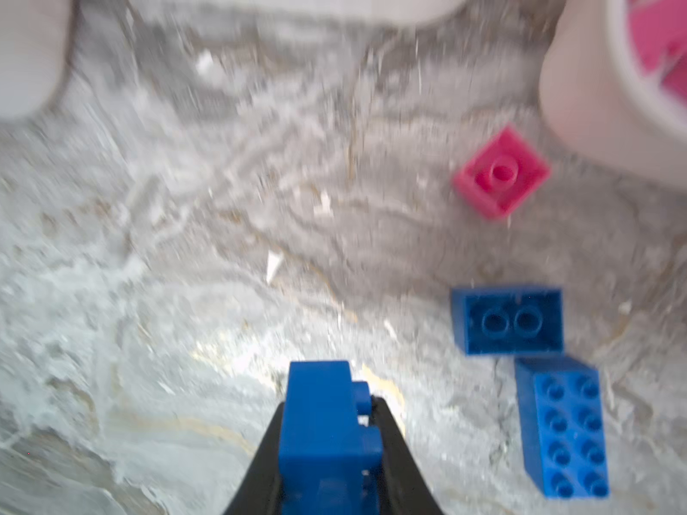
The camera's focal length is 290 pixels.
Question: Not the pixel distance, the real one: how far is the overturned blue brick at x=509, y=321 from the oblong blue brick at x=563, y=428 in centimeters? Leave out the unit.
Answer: 5.6

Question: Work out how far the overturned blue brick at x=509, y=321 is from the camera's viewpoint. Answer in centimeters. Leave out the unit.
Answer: 16.0

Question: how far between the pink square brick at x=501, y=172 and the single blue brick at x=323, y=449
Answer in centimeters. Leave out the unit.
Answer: 15.0

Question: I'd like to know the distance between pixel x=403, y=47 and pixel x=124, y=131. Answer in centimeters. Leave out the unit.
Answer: 18.9

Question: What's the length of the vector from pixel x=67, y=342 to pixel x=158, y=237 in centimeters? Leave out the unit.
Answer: 10.3

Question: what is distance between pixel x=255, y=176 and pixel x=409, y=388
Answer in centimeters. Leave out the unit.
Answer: 15.9

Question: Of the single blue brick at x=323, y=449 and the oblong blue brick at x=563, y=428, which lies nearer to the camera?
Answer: single blue brick

